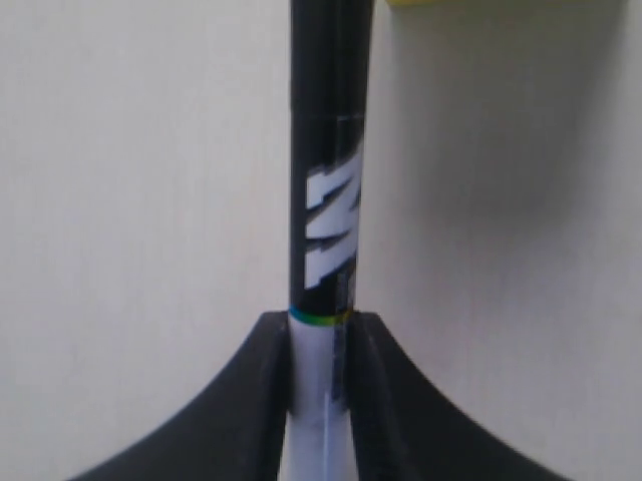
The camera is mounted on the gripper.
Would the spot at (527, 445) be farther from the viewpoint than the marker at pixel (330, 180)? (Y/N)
Y.
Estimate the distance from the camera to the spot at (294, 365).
10.2 cm.
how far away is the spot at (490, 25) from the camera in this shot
13.0 cm.
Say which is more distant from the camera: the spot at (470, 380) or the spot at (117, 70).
The spot at (117, 70).
